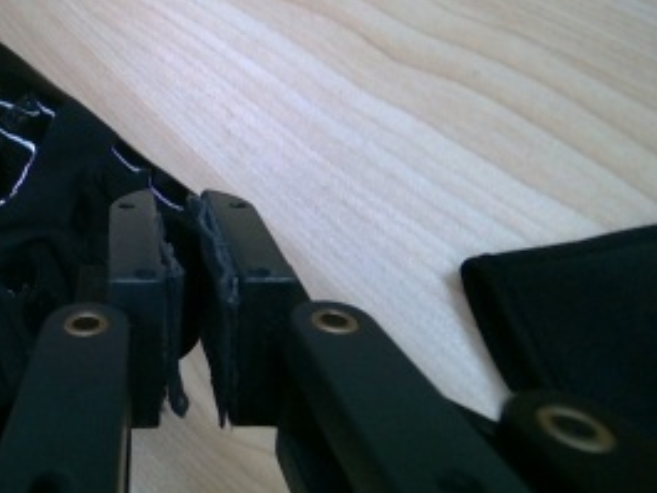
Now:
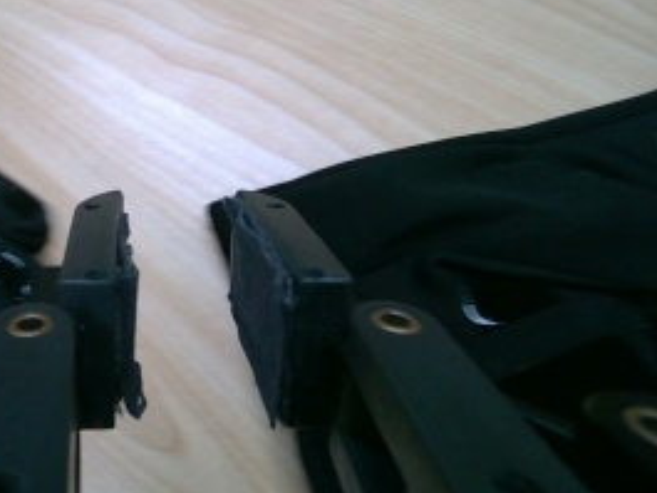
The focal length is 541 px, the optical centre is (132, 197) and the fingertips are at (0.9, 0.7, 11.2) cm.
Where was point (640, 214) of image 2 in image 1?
out of view
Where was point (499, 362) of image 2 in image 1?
out of view
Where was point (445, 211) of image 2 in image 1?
out of view
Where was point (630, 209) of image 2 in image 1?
out of view
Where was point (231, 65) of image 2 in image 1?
[477, 69]
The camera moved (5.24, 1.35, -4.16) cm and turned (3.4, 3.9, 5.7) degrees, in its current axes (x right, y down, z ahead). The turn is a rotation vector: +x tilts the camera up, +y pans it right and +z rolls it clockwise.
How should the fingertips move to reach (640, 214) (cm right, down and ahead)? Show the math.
In image 1: out of view, so can't triangulate
Depth by eye ≈ 15.2 cm
Right of the camera = (x - centre x) * depth / focal length = (640 - 132) * 15.2 / 541 = 14.3 cm
Down from the camera = (y - centre y) * depth / focal length = (214 - 197) * 15.2 / 541 = 0.5 cm
Offset = (right, down, depth) - fingertips = (14.3, 0.5, 15.2) - (0.9, 0.7, 11.2) = (13.4, -0.2, 4.0) cm
If I closed now, would that point be between the fingertips? no
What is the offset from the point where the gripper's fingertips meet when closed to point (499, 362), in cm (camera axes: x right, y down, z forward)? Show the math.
In image 1: out of view, so can't triangulate
Depth by eye ≈ 12.6 cm
Right of the camera = (x - centre x) * depth / focal length = (499 - 132) * 12.6 / 541 = 8.5 cm
Down from the camera = (y - centre y) * depth / focal length = (362 - 197) * 12.6 / 541 = 3.8 cm
Offset = (right, down, depth) - fingertips = (8.5, 3.8, 12.6) - (0.9, 0.7, 11.2) = (7.6, 3.1, 1.4) cm
If I closed now, would that point be between the fingertips? no
